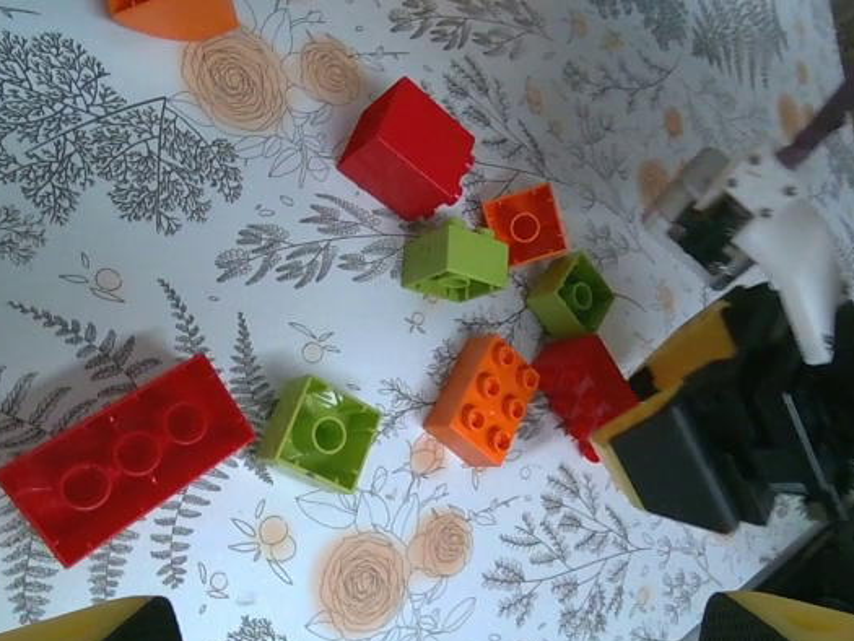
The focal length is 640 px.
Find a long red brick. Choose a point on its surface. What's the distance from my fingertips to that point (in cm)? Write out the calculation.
Where the fingertips would meet: pixel (440, 623), depth ≈ 9.4 cm
Long red brick: pixel (124, 457), depth ≈ 18.0 cm
Forward = object depth − fingertip depth = 18.0 − 9.4 = 8.6 cm
Right of the fingertips ≈ -8.8 cm
Down from the fingertips ≈ -1.5 cm
Straight-line distance = √(forward² + right² + down²) = √(8.6² + (-8.8)² + (-1.5)²) = 12.4 cm
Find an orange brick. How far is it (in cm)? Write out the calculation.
Position in the image: (485, 397)
Edge pixels: (457, 455), (512, 346)
Apparent span = √((512 − 457)² + (455 − 346)²) = 122 px
Actual span ≈ 5.2 cm
Depth = focal length × actual span / apparent span = 640 × 5.2 / 122 = 27.3 cm
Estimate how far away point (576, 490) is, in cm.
31.9
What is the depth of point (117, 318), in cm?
20.1
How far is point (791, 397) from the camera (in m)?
0.200
